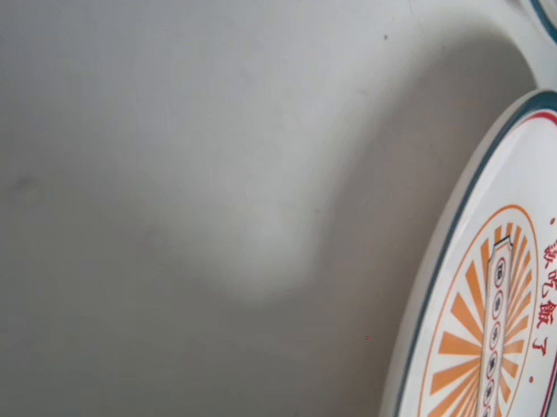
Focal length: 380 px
Q1. which of the spot at pixel (539, 141) and the spot at pixel (217, 319) does the camera see from farther away
A1. the spot at pixel (539, 141)

Q2. which of the spot at pixel (227, 392) and the spot at pixel (527, 361) does the camera see from farther away
A2. the spot at pixel (527, 361)

Q3. which of the spot at pixel (448, 17) and the spot at pixel (545, 175) does the camera see from farther away
A3. the spot at pixel (545, 175)

Q4. What's the depth to the spot at pixel (417, 64)?
A4. 9.1 centimetres

Q5. I need the actual distance from the spot at pixel (217, 319) to the spot at pixel (527, 361), not the on-screen one.
A5. 17.4 centimetres

Q6. need distance the spot at pixel (539, 141) to the spot at pixel (227, 392)
A6. 13.0 centimetres

